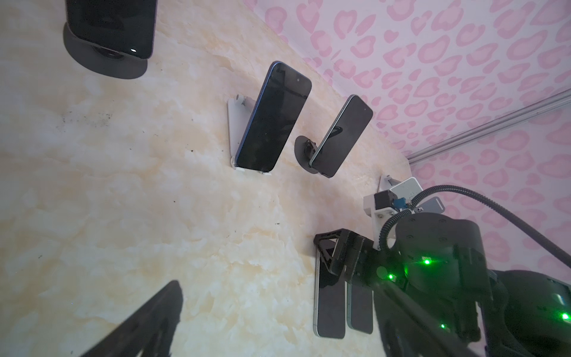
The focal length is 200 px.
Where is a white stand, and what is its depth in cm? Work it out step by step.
Location: (241, 106)
Opposite edges: (233, 168), (242, 95)
Size in the image = sqrt((242 - 233)^2 + (168 - 95)^2) = 74 px
Physical size ≈ 12.6 cm
Depth = focal length * physical size / size in the image = 200 * 12.6 / 74 = 34.1 cm
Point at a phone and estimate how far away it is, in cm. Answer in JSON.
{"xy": [286, 88], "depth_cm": 26.9}
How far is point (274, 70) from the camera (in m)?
0.248
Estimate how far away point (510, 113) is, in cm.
68.4
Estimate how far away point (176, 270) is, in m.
0.227
